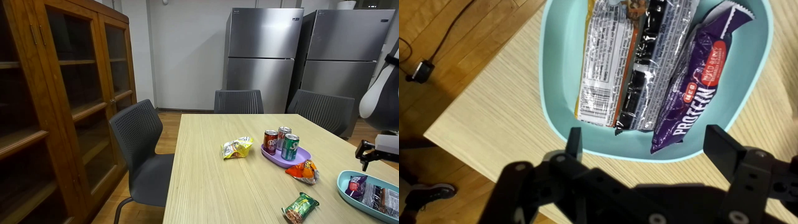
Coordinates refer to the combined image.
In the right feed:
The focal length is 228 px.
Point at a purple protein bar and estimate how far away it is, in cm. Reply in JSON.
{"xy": [693, 93], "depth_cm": 20.0}
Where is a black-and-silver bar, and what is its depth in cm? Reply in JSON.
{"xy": [661, 71], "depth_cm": 20.3}
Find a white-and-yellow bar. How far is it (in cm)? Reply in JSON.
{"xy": [601, 65], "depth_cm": 19.9}
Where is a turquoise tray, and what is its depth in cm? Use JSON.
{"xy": [542, 77], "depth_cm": 20.3}
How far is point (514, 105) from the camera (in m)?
0.255
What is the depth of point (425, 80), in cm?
105.4
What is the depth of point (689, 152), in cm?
25.2
